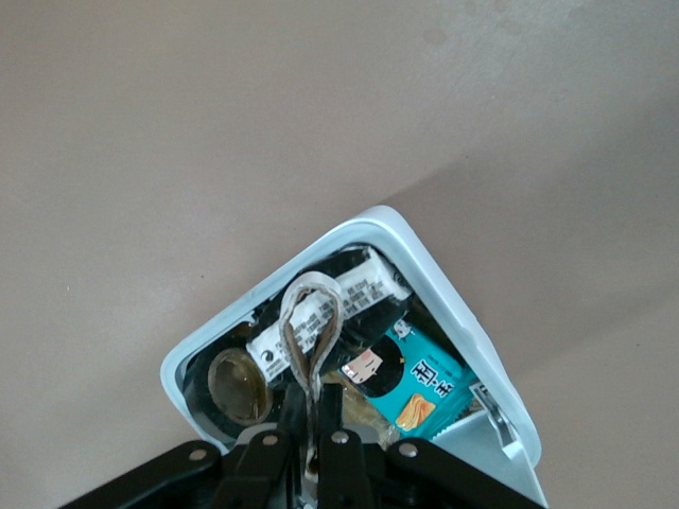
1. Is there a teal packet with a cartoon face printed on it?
Yes, there is.
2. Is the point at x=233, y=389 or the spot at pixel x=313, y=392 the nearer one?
spot at pixel x=313, y=392
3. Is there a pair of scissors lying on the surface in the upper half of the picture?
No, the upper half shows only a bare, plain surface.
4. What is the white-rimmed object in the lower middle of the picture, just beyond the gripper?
A small bin with packaging inside
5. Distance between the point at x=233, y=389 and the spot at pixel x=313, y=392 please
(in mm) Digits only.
87
